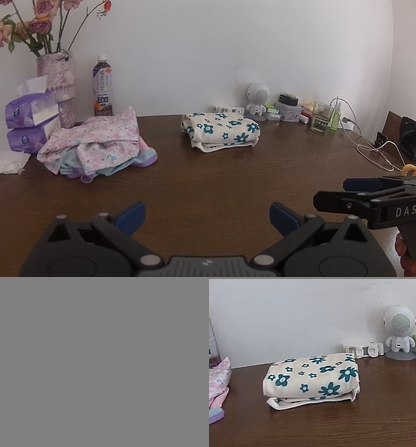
The Euclidean distance from the wide brown bench at (x=311, y=443) to the point at (x=380, y=294) measures 0.463 meters.
Relative to the camera, the point at (x=248, y=343) sits at a depth of 0.691 meters.
The point at (x=334, y=442) sits 0.308 meters from the camera.
In camera coordinates, the wide brown bench at (x=311, y=443) has a depth of 0.314 meters.
From where the picture was taken, the point at (x=247, y=376) is about 0.613 meters away.
Along the optical axis, the point at (x=361, y=354) lies beyond the point at (x=350, y=439) by 0.314 meters.
From where the picture was taken, the point at (x=371, y=366) is about 0.565 meters away.
Looking through the camera, the point at (x=380, y=294) is about 0.616 meters away.
